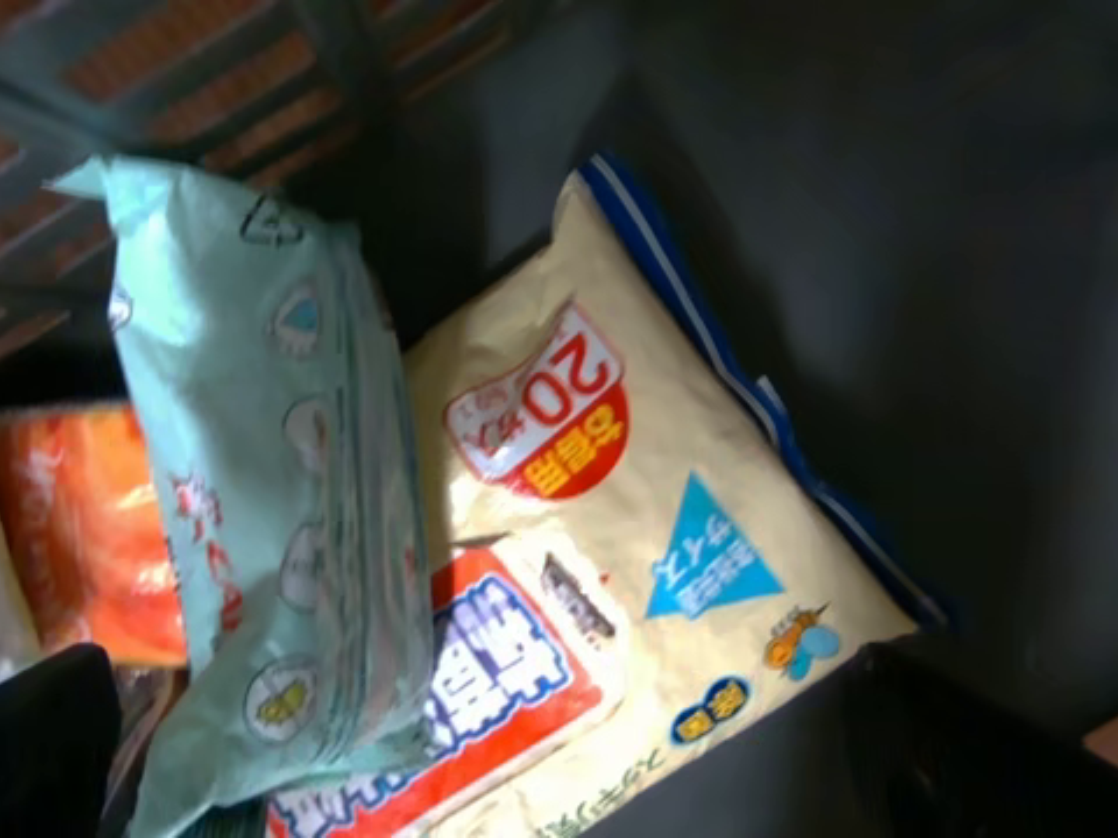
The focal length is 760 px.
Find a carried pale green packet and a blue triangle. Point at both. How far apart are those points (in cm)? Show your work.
Carried pale green packet: at (257, 345), depth ≈ 11.2 cm
Blue triangle: at (711, 571), depth ≈ 16.0 cm
Gap in the image plane ≈ 9.3 cm
Depth gap = 16.0 - 11.2 = 4.8 cm
Total distance = sqrt(gap in the image plane^2 + depth gap^2) = sqrt(9.3^2 + 4.8^2) = 10.5 cm
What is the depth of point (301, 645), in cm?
10.7
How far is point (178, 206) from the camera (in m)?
0.11
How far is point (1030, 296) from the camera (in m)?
0.19
